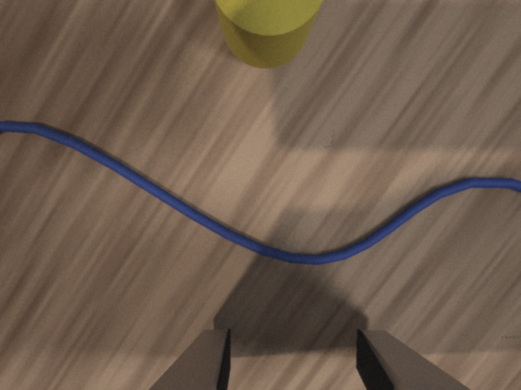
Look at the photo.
Measured from the fingertips, the cap is 0.09 m away.
The horizontal offset in the image from the tool tip to pixel (491, 377) is 0.07 m to the right.
To aim the arm at pixel (519, 326), jog it 0.07 m to the right and 0.00 m up.
Distance from the claw tips to pixel (470, 383) is estimated at 0.06 m.
From the wrist cam's viewpoint, getting the tool on pixel (491, 377) means going down.
